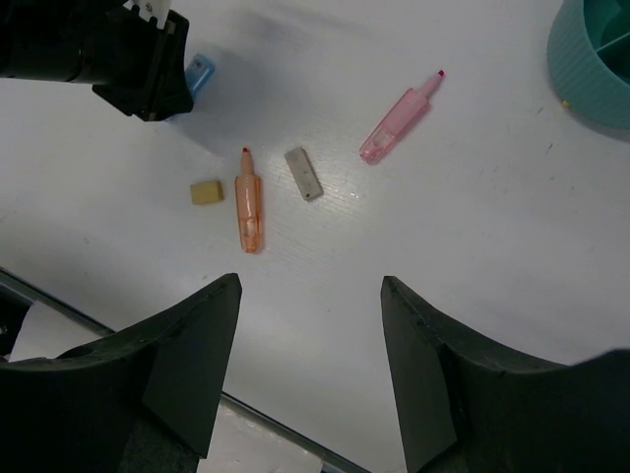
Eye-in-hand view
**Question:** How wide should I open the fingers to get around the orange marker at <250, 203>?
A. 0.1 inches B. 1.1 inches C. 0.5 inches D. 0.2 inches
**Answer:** B.

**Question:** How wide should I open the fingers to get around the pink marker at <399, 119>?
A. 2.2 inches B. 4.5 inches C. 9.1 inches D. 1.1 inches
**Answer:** D.

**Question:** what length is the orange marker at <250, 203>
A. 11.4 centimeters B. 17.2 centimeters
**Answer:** A.

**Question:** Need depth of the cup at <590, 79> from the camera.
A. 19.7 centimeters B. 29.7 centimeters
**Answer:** B.

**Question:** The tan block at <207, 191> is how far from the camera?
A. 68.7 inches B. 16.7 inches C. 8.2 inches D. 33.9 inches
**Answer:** B.

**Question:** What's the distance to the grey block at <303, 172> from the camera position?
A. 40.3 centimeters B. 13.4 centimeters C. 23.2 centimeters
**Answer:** A.

